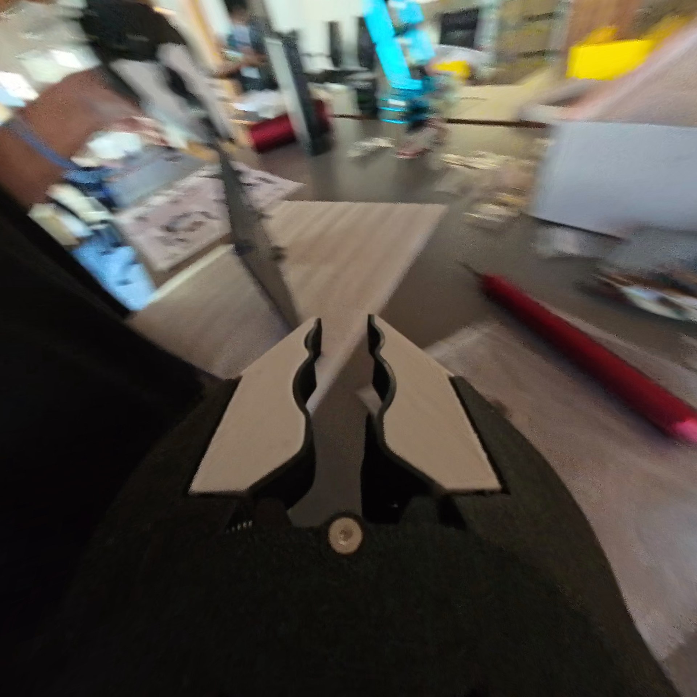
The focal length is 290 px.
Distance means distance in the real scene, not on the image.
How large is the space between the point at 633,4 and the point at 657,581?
9.780 ft

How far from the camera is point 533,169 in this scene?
0.36 meters

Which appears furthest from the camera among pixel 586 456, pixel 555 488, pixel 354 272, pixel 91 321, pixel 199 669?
pixel 354 272

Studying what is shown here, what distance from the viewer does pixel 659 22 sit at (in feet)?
7.71

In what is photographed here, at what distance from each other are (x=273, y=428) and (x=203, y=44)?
699.2 cm

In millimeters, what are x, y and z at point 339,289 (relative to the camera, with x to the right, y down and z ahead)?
(-10, -63, 315)

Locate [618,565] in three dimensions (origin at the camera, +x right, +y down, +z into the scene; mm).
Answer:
(127, 102, 138)

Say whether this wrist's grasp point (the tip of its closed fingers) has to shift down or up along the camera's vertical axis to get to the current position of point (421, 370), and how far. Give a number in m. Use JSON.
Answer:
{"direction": "down", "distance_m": 0.022}

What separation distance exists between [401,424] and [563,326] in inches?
7.44

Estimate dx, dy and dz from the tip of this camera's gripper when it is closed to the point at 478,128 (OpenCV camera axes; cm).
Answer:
(21.6, -35.0, 33.3)

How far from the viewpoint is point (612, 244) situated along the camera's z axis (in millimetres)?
259

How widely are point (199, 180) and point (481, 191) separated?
0.64m

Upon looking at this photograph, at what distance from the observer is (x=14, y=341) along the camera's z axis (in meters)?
0.18

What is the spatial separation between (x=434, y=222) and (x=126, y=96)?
32.7 centimetres

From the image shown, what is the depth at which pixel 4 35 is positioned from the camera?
13.371 ft

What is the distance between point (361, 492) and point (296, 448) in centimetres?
13.5

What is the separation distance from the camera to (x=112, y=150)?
11.421 ft

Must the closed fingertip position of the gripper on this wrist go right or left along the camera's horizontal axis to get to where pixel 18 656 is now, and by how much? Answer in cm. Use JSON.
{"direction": "left", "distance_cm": 19.1}

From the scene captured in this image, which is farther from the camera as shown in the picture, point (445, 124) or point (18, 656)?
point (445, 124)

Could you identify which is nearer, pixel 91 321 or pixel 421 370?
pixel 421 370

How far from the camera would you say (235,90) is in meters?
3.71

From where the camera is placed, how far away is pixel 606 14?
1.67m

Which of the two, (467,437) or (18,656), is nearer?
(467,437)

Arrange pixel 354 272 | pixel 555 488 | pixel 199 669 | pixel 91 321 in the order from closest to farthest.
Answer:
pixel 199 669, pixel 555 488, pixel 91 321, pixel 354 272

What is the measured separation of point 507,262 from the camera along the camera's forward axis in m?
0.28

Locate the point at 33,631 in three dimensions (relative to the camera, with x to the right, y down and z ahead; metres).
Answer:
(-0.190, 0.171, 0.176)

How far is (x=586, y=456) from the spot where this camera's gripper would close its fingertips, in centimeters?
15.7
